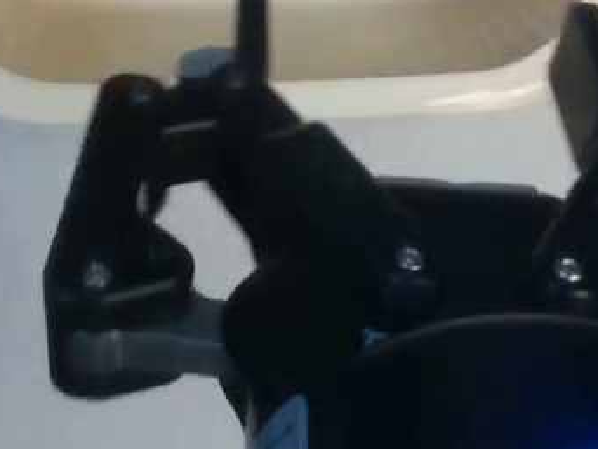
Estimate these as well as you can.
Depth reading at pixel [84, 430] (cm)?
approximately 74.9 centimeters
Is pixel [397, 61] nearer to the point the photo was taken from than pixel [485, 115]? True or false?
true
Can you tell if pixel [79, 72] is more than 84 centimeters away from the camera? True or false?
false
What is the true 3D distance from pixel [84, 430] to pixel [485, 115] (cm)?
approximately 35.3 centimeters
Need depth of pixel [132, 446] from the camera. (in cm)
approximately 75.8 centimeters
